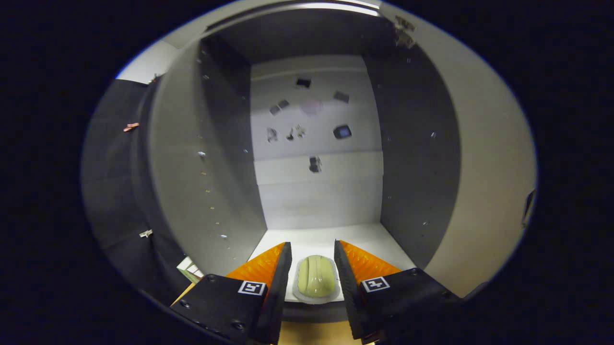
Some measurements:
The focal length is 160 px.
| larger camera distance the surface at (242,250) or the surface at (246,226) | the surface at (246,226) |
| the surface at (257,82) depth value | 335mm |
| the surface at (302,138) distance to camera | 379mm |
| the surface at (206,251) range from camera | 171mm |
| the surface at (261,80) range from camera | 333mm |
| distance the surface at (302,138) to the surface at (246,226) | 275mm |
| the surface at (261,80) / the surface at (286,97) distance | 103mm |
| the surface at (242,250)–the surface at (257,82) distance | 481mm |
